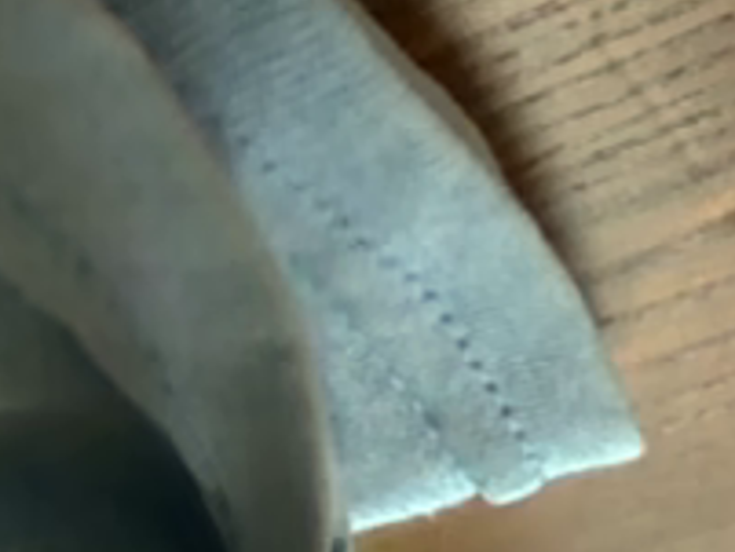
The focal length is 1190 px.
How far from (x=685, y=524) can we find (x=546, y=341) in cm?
9.2

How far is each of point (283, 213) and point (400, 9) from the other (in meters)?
0.015

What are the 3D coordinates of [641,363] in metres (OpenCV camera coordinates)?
(0.027, 0.008, 0.122)

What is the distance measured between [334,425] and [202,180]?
32 mm

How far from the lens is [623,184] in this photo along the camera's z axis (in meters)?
0.091

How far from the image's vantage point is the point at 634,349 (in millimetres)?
119

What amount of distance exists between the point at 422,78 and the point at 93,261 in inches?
0.90

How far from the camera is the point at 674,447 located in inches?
5.79

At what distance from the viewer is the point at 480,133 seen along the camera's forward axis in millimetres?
82

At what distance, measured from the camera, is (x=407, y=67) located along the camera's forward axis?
7.1 cm

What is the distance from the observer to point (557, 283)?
0.297 feet

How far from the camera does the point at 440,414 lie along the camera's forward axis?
9.8cm

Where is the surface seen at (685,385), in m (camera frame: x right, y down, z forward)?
(0.033, 0.011, 0.129)

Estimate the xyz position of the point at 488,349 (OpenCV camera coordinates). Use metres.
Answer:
(0.009, 0.005, 0.094)

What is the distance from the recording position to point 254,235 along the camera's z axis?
76mm

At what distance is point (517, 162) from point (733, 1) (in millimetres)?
18

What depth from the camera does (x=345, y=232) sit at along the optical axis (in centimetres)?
7.9
